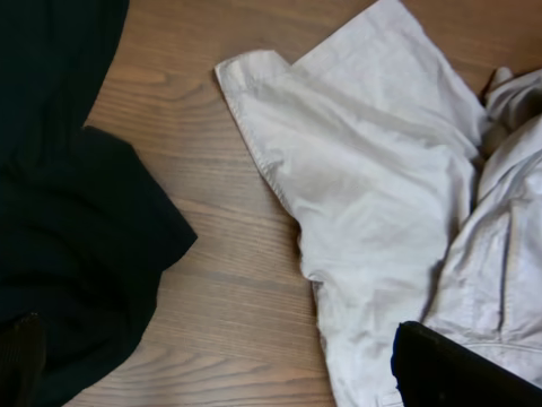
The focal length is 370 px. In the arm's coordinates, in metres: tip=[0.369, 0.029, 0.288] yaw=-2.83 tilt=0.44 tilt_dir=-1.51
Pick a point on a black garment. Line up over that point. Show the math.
Black garment: at (20, 219)
Spot straight below the gripper: (188, 229)
Offset right in the image ~ -0.157 m
Offset up in the image ~ 0.011 m
Image right, in the arm's axes = (cos(yaw), sin(yaw)) = (cos(-2.83), sin(-2.83)) = (-0.952, -0.307)
Image up, in the arm's axes = (-sin(yaw), cos(yaw)) = (0.307, -0.952)
Move = offset right * image right + offset up * image up = -0.157 * (-0.952, -0.307) + 0.011 * (0.307, -0.952) = (0.153, 0.038) m
New position = tip + move = (0.369, 0.029) + (0.153, 0.038) = (0.522, 0.067) m
Distance to move = sqrt(0.153**2 + 0.038**2) = 0.158 m
Already lined up (within 0.02 m)? 0.158 >= 0.02, so no
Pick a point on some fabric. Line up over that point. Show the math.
Fabric: at (421, 180)
Spot straight below the gripper: (188, 229)
Offset right in the image ~ 0.262 m
Offset up in the image ~ 0.054 m
Image right, in the arm's axes = (cos(yaw), sin(yaw)) = (cos(-2.83), sin(-2.83)) = (-0.952, -0.307)
Image up, in the arm's axes = (-sin(yaw), cos(yaw)) = (0.307, -0.952)
Move = offset right * image right + offset up * image up = 0.262 * (-0.952, -0.307) + 0.054 * (0.307, -0.952) = (-0.233, -0.132) m
New position = tip + move = (0.369, 0.029) + (-0.233, -0.132) = (0.136, -0.103) m
Distance to move = sqrt((-0.233)**2 + (-0.132)**2) = 0.268 m
Already lined up (within 0.02 m)? 0.268 >= 0.02, so no
